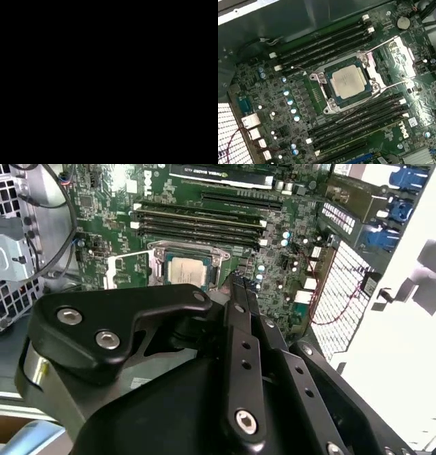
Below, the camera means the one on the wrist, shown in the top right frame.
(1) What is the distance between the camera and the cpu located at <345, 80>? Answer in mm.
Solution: Around 335 millimetres.
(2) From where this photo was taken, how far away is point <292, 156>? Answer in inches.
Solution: Around 13.2 inches.
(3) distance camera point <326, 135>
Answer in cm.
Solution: Around 33.5 centimetres.
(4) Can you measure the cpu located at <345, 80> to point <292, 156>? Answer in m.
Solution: Around 0.139 metres.
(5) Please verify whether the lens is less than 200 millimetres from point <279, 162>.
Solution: No.
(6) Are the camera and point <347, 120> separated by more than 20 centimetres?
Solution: Yes.
